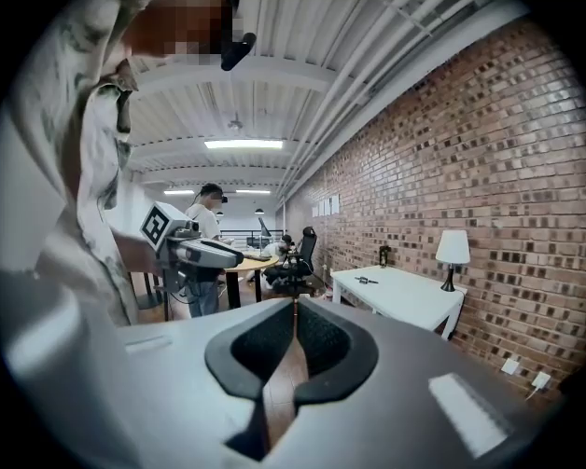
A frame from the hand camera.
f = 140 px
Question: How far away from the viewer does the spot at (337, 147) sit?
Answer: ~1.95 m

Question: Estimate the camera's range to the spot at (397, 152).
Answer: ~0.95 m

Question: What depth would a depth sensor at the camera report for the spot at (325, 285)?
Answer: ~2.52 m

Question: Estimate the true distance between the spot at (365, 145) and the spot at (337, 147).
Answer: ~0.71 m

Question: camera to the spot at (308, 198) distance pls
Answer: ~3.46 m

